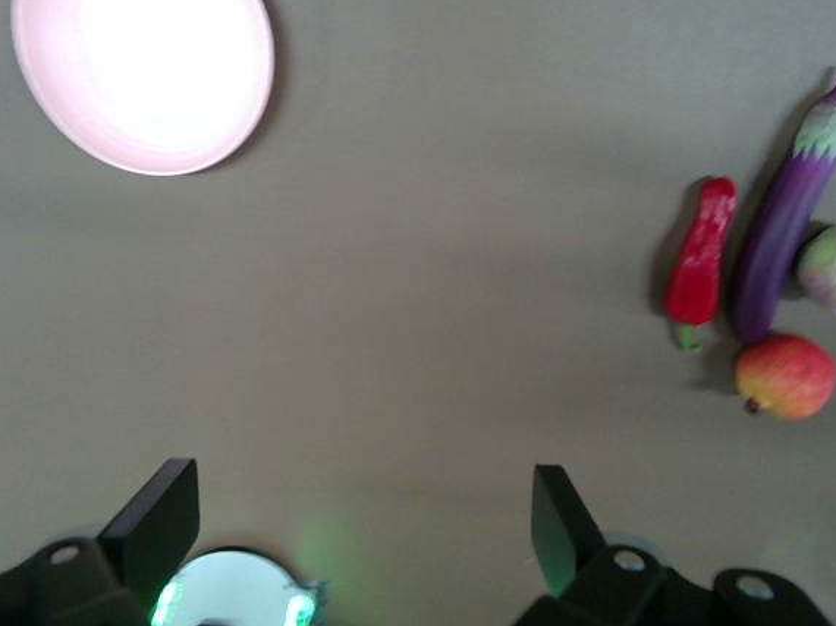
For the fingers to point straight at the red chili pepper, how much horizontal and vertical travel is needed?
Right: 0.271 m, up: 0.019 m.
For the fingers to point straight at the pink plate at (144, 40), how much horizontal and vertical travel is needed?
Left: 0.198 m, up: 0.231 m.
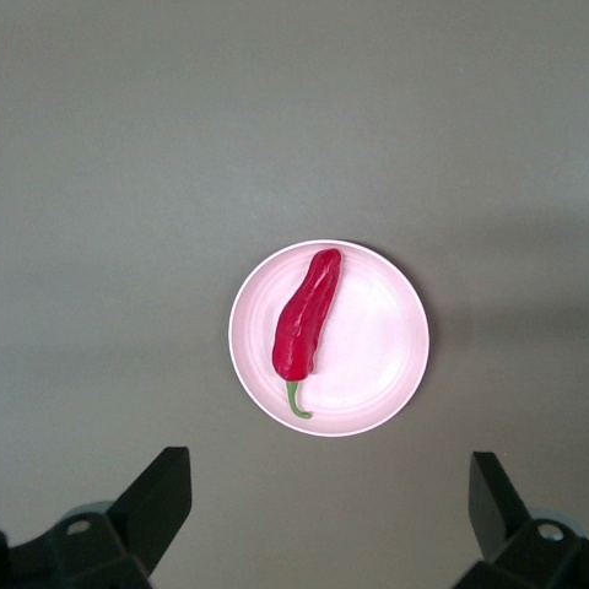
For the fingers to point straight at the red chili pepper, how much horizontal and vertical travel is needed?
Left: 0.044 m, up: 0.022 m.
